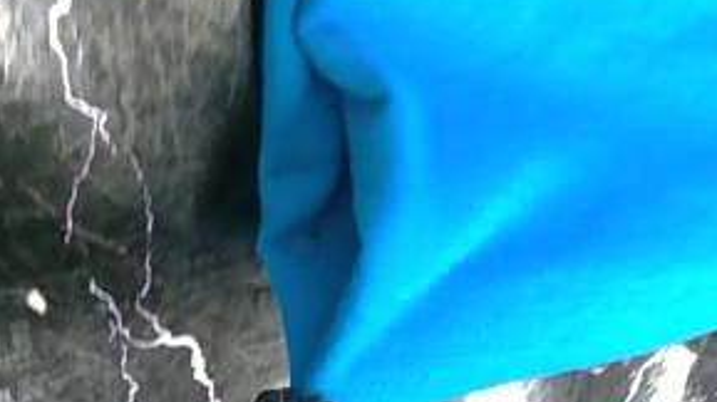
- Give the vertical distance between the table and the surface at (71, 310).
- 0.000 m
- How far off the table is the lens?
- 0.134 m
